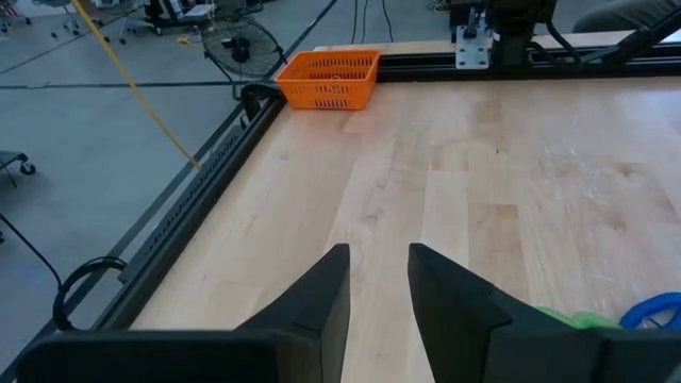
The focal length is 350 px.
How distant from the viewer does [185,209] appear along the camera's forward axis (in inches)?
15.95

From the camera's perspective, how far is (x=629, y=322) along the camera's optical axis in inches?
10.13

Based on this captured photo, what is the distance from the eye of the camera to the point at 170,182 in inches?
79.29

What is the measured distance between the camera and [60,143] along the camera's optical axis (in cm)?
257.7

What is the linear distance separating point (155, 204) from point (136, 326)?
1778 millimetres

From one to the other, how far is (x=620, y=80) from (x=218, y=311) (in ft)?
2.020

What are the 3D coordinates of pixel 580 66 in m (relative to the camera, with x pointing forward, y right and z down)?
(0.510, 0.355, -0.193)

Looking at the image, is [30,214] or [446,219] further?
[30,214]

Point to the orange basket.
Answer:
(331,79)

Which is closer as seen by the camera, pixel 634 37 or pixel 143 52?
pixel 634 37

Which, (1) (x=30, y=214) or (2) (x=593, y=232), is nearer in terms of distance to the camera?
(2) (x=593, y=232)

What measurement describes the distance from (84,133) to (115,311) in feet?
9.815

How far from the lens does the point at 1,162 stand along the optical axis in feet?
7.187

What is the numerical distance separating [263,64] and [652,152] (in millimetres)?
2462

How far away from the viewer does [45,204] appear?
2.036m

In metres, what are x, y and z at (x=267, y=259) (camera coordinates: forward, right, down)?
(0.354, -0.078, 0.066)

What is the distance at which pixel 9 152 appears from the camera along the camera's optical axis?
2.279 meters

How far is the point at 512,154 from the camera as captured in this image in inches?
16.41
